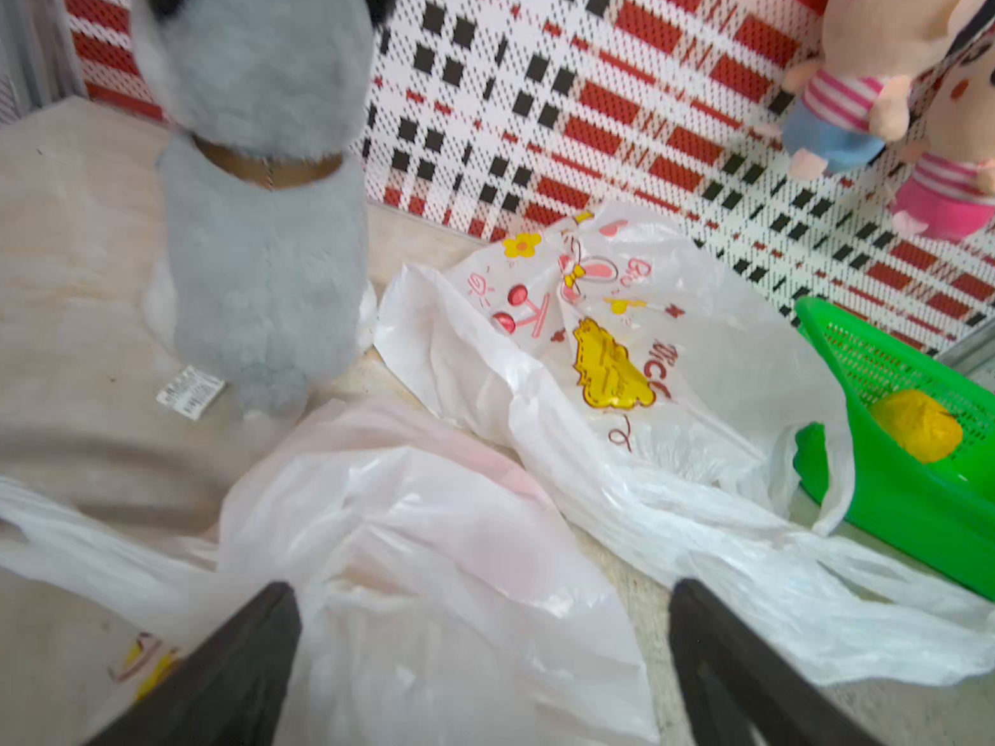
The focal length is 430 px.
[INFO] jaw tips to the grey plush toy near (x=254, y=55) forward along the tool axis: 15 cm
[INFO] the bag near (x=590, y=344) sideways distance from gripper: right: 9 cm
[INFO] distance from camera to the bag near (x=590, y=344): 36 cm
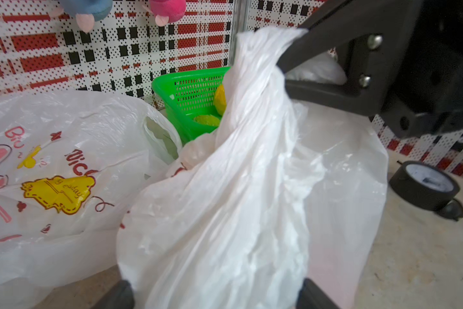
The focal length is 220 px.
[INFO] jaw tips to the bag near (x=42, y=164) forward along the tool axis: 20 cm
[INFO] the bag near (x=42, y=164) sideways distance from gripper: left: 23 cm
